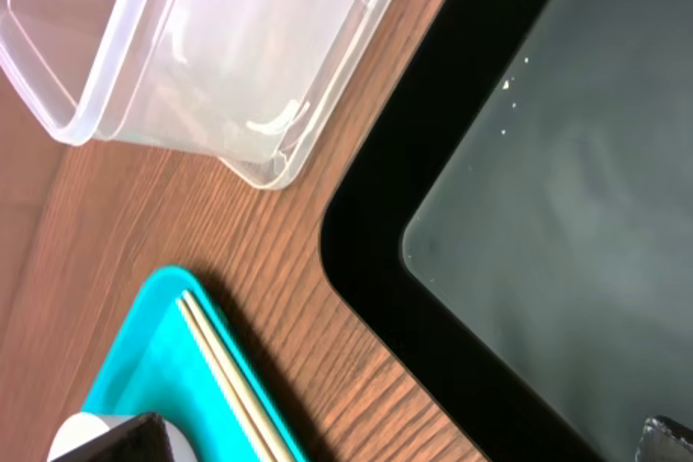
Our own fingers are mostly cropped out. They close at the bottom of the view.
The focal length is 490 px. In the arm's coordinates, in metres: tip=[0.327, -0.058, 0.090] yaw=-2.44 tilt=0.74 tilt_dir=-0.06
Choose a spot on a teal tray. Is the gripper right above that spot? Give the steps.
Teal tray: pixel (155, 377)
Where the gripper would land: (556, 370)
Gap right in the image ≈ -0.273 m
Gap up in the image ≈ -0.031 m
Image right, in the arm's axes = (cos(yaw), sin(yaw)) = (cos(-2.44), sin(-2.44)) = (-0.764, -0.645)
Image up, in the arm's axes = (-sin(yaw), cos(yaw)) = (0.645, -0.764)
Move = gap right * image right + gap up * image up = -0.273 * (-0.764, -0.645) + (-0.031) * (0.645, -0.764) = (0.189, 0.200) m
Goal = tip + move = (0.327, -0.058) + (0.189, 0.200) = (0.516, 0.142) m
Length of the move = sqrt(0.189^2 + 0.200^2) = 0.275 m
Lined up (within 0.02 m)? 0.275 >= 0.02, so no
